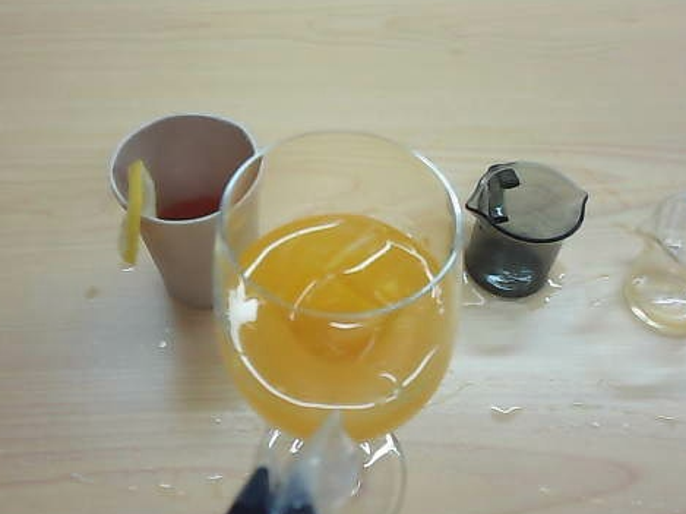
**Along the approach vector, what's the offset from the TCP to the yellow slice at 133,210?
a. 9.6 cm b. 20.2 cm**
b

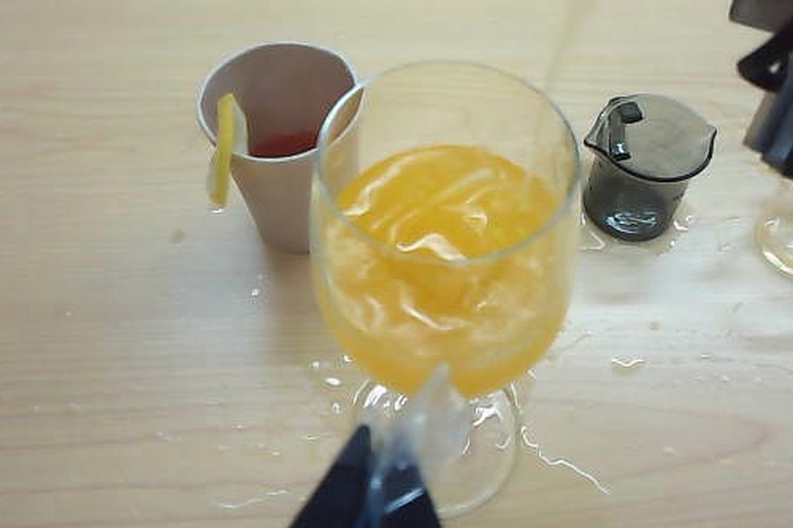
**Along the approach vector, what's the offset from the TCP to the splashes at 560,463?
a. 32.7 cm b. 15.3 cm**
b

